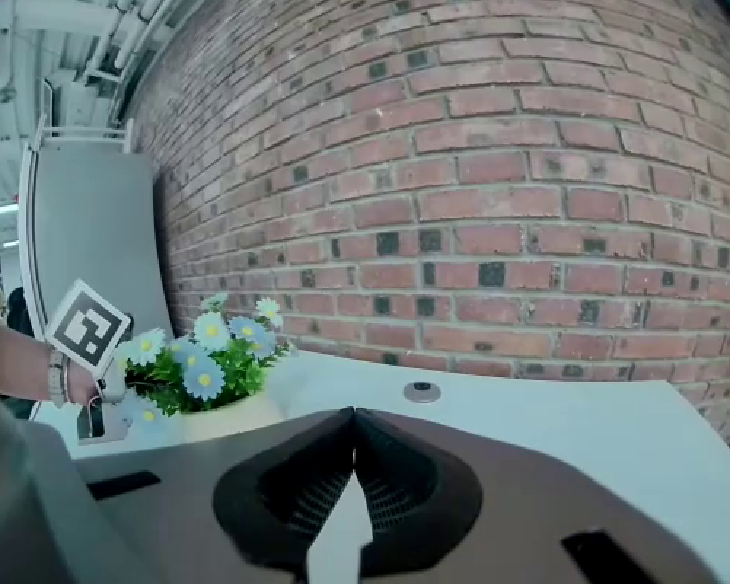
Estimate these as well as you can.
Operator: Compare the surface at column 337, row 204 with the surface at column 414, row 386: which one is closer to the camera?
Robot: surface at column 414, row 386
Operator: Estimate the distance from the camera to the surface at column 483, row 331. Use mm. Digits only.
Robot: 359
Operator: Compare the depth of the surface at column 242, row 312 and the surface at column 481, row 284. Which is farther?
Robot: surface at column 242, row 312
Operator: How far back from the lens is the surface at column 446, row 305 (mm)? Digits only.
Robot: 378
